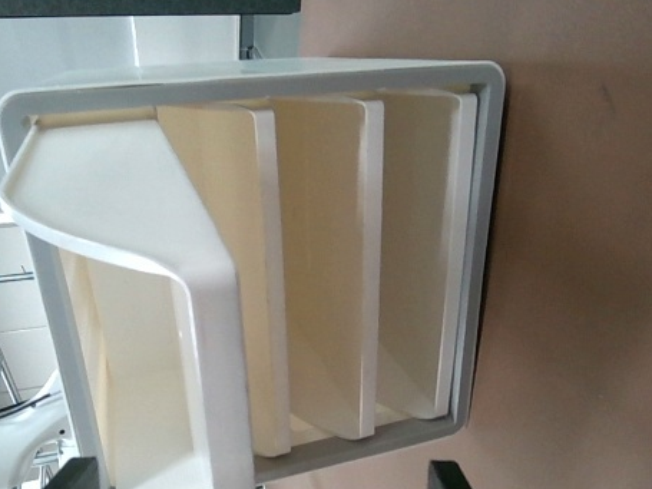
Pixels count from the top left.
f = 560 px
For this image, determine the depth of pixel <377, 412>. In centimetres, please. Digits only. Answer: 44
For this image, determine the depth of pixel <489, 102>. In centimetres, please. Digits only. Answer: 36
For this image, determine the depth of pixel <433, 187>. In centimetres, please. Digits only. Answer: 40
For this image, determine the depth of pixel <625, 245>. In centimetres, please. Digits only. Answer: 29
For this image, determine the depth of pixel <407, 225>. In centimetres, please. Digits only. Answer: 41
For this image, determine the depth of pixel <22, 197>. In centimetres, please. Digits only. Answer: 18
